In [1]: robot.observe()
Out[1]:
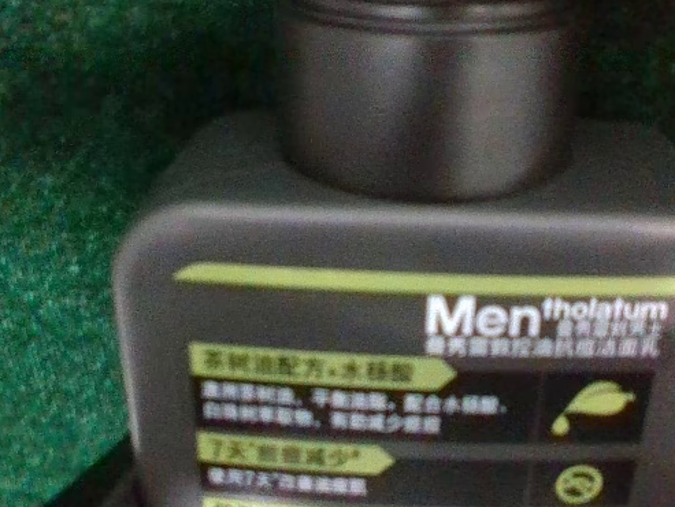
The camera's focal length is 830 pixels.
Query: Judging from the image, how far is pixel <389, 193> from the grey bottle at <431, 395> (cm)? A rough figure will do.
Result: 2
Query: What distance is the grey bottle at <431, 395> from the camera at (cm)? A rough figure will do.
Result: 8
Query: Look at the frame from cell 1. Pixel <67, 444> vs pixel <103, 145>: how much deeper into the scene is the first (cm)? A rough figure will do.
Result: 2
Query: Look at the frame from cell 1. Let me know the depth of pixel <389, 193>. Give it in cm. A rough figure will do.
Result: 8
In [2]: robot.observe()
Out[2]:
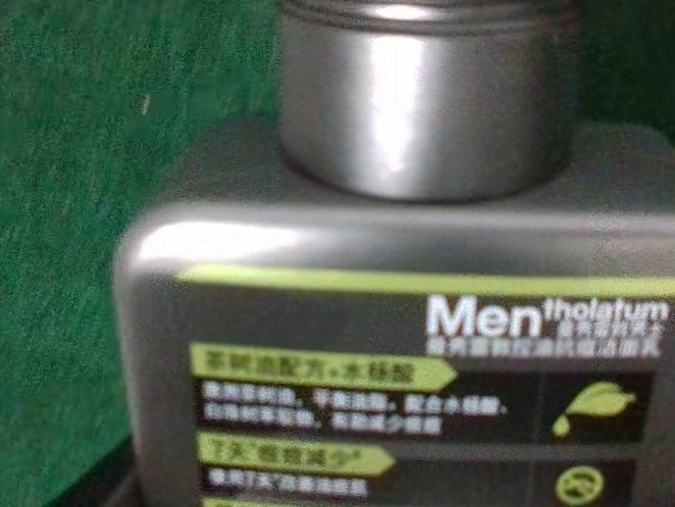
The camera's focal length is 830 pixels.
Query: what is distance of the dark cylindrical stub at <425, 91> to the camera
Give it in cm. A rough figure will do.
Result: 8
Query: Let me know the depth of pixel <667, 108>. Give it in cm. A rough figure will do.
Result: 19
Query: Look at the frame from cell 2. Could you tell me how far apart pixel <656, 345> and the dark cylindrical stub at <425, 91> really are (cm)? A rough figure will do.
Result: 3
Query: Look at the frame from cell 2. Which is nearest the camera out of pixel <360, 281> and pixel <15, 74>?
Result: pixel <360, 281>
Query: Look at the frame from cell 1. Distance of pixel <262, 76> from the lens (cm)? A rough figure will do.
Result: 11
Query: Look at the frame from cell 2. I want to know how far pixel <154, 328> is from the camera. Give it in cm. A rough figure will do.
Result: 8
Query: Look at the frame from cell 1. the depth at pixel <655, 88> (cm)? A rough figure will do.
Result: 10
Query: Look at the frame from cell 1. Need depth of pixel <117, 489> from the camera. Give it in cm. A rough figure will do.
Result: 9
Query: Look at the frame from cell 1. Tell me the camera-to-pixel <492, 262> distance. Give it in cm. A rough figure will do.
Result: 8
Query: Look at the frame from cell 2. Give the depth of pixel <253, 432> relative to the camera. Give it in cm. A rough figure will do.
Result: 9
